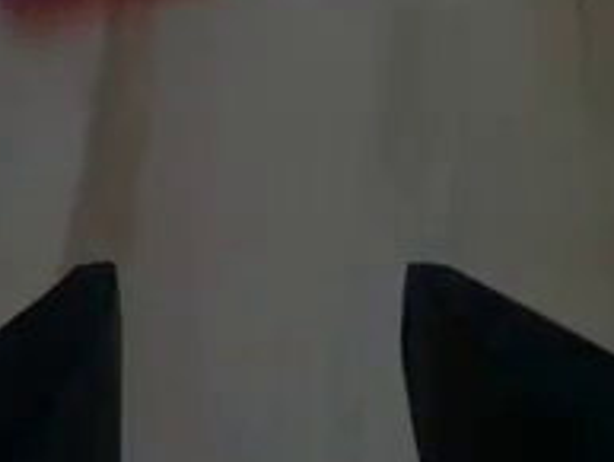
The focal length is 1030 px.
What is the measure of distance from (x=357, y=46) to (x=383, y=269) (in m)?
0.053

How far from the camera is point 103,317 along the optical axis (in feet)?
0.294

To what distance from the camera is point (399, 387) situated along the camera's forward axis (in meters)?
0.205

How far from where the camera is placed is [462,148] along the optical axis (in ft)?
0.735

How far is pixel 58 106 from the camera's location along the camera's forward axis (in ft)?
0.743

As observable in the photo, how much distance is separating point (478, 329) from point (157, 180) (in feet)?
0.454

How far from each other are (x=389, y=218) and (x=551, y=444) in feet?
0.465

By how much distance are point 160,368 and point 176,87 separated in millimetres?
64

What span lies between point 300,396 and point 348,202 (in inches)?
1.64

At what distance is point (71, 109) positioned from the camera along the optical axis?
226mm

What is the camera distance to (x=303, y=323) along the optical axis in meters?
0.209

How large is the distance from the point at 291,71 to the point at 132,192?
0.148 feet

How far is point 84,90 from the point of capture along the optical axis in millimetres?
228

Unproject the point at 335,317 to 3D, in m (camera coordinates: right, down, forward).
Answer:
(0.005, 0.017, 0.210)

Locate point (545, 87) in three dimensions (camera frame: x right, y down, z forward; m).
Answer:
(0.051, -0.031, 0.230)

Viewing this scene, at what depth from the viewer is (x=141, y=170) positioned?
22.1 centimetres

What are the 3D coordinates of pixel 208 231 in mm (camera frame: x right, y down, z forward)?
(-21, 0, 216)

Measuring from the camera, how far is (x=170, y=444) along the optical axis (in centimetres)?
19.9
